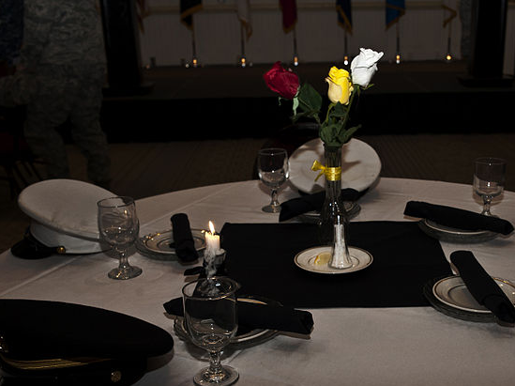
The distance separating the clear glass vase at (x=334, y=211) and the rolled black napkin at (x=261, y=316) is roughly 1.1 ft.
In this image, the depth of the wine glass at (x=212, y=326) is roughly 4.4 ft.
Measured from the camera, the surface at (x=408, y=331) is 4.9 ft away.
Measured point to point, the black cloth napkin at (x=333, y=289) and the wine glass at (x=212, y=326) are 1.2 ft apart.
